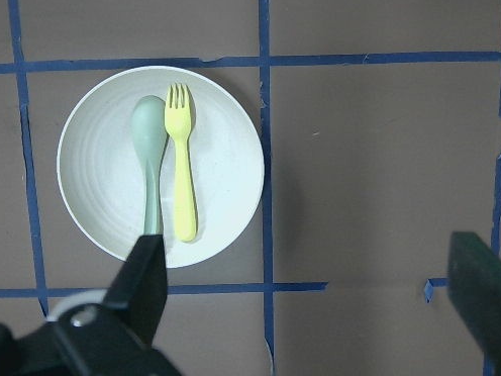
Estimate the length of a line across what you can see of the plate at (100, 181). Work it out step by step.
True size ~ 19.7 cm
Edge pixels: (57, 148), (263, 182)
Apparent size = sqrt((263 - 57)**2 + (182 - 148)**2) = 209 px
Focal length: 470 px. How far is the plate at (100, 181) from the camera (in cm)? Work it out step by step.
Distance = focal length * true size / apparent size = 470 * 19.7 / 209 = 44.3 cm
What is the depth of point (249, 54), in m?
0.462
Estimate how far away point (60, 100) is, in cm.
46.8
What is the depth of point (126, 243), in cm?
47.8
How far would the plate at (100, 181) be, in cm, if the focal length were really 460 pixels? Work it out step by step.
Distance = focal length * true size / apparent size = 460 * 19.7 / 209 = 43.4 cm
